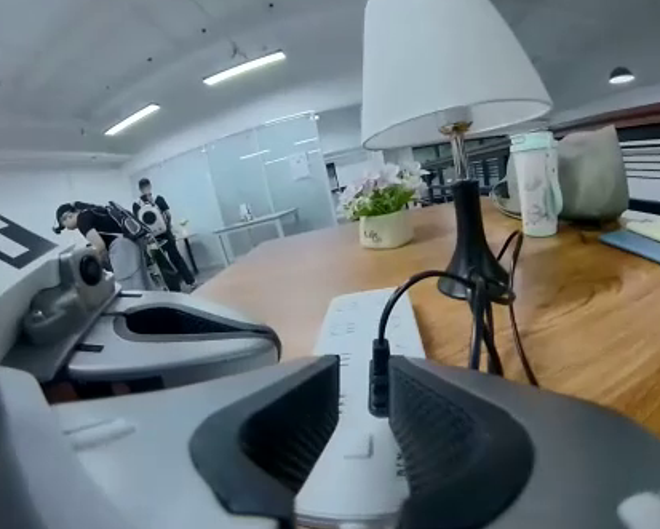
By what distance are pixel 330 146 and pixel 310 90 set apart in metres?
1.037

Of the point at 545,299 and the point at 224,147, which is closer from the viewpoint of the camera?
the point at 545,299

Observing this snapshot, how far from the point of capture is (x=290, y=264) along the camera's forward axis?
600 millimetres

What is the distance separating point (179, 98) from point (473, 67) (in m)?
5.199

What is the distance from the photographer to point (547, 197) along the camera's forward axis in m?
0.310

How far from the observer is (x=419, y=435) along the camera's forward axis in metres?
0.080

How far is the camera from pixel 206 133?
3832 millimetres

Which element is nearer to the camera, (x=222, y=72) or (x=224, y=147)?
(x=222, y=72)

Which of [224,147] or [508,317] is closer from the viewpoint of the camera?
[508,317]

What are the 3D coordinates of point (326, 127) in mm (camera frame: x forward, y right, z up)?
(3943, -103, 2460)

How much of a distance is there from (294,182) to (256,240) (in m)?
1.154

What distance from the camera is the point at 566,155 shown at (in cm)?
31.1

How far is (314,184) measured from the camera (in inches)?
155.08

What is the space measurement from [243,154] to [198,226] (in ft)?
5.176

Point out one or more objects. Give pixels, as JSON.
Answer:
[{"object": "plug", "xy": [379, 381]}]

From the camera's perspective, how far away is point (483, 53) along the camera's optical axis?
12.3 cm

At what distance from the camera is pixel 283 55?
99.05 inches

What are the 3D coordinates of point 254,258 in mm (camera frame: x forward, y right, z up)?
(777, -243, 18)
